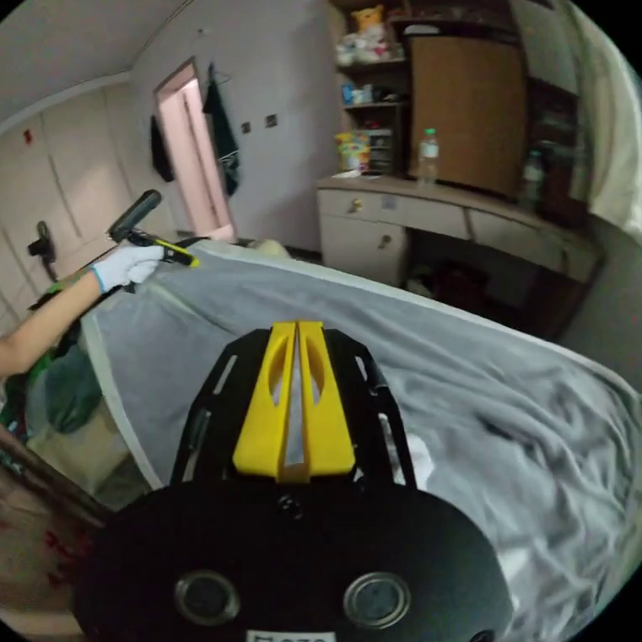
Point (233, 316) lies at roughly 14.5 in from the camera.
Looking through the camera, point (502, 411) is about 8.7 in away.
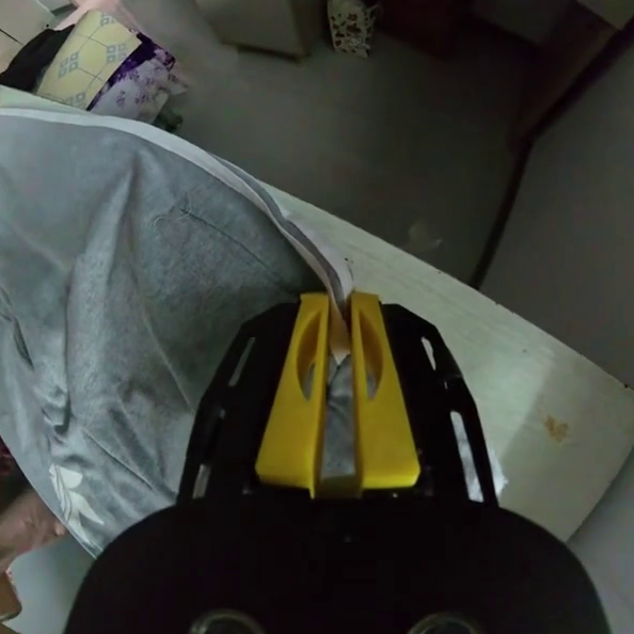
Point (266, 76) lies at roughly 37.9 in from the camera.
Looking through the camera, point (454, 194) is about 34.5 in away.
